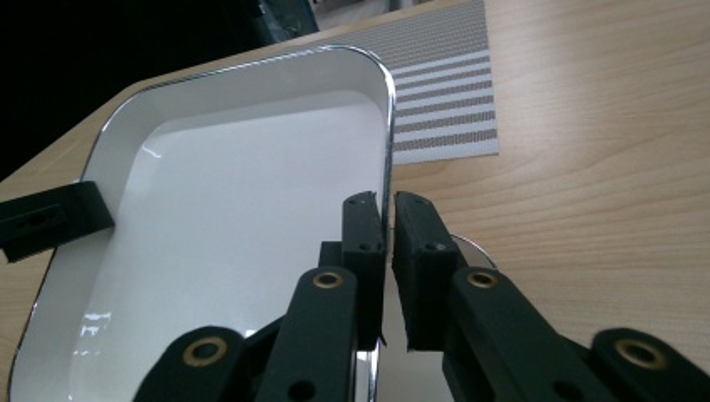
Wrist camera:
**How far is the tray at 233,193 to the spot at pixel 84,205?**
About 6.4cm.

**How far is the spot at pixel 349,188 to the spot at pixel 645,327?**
About 12.0cm.

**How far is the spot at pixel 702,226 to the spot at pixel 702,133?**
About 6.5cm.

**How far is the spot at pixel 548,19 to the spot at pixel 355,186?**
About 29.6cm.

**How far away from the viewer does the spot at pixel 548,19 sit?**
About 32.8cm.

